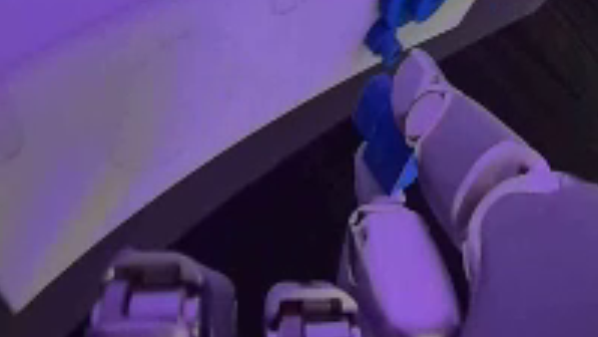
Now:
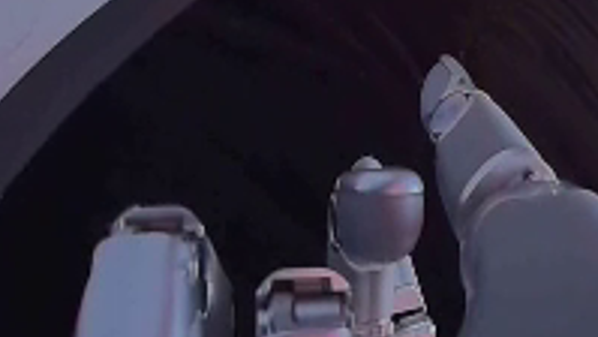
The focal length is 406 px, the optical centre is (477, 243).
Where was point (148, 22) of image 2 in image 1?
[306, 133]
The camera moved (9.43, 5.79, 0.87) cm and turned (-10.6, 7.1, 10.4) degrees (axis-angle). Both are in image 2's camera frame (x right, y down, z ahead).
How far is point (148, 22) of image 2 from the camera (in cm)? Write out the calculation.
Same point in image 1: (306, 133)
Lens distortion: too large to triangulate
Estimated depth ≈ 26.1 cm
